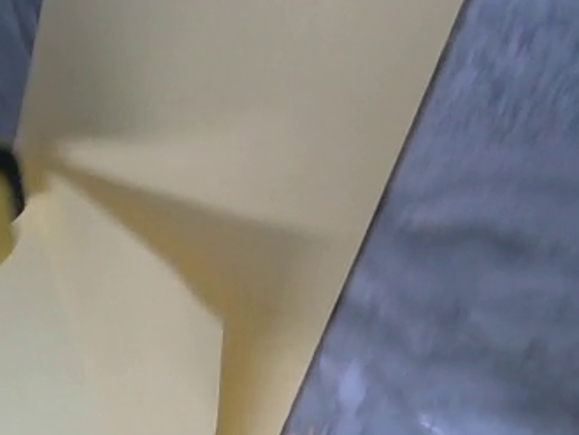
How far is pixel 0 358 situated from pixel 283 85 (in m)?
0.112

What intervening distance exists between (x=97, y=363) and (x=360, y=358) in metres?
0.070

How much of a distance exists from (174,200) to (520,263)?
0.234ft

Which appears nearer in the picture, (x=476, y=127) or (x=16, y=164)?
(x=476, y=127)

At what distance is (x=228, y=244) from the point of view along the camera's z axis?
13.8cm

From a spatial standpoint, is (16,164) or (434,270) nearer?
(434,270)

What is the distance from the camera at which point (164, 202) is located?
0.481 ft

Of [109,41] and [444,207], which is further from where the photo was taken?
[109,41]

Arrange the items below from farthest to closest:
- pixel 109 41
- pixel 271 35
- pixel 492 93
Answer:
pixel 109 41 → pixel 271 35 → pixel 492 93

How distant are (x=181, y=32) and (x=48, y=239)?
0.204 feet

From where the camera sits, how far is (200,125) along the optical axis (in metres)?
0.140

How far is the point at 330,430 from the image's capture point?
0.128 meters

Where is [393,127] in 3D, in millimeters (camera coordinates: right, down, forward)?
(18, -15, 119)

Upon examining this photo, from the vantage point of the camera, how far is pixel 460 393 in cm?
11.5

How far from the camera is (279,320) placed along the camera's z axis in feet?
0.436

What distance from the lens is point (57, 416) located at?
0.559ft

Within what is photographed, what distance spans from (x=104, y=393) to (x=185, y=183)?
57mm

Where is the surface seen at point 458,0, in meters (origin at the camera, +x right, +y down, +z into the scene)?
(0.027, -0.034, 0.112)

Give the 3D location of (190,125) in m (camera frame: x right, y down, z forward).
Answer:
(-0.020, -0.019, 0.142)

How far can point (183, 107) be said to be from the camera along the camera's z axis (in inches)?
5.61

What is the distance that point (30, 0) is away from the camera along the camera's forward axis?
0.164 meters

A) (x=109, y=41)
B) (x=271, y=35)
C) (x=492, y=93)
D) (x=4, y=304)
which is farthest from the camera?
(x=4, y=304)

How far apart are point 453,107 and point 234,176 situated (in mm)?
45
